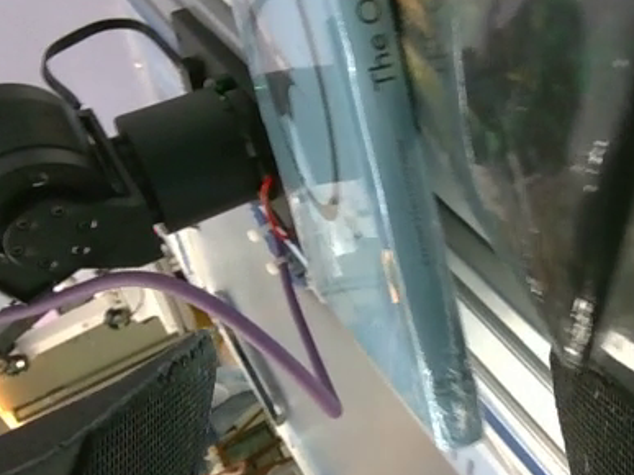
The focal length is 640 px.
The range from the camera to point (477, 149) is 0.114 m.
The range from the camera to point (262, 77) is 0.199 m.
The range from the camera to point (579, 413) is 0.115 m.
The range from the camera to point (349, 35) is 0.121 m.
The range from the camera to point (251, 144) is 0.315 m.
The range from the camera to point (539, 97) is 0.093 m.
The camera sees point (45, 446) at a depth of 0.088 m.
Straight-line distance, point (579, 413) to point (349, 35): 0.083 m.
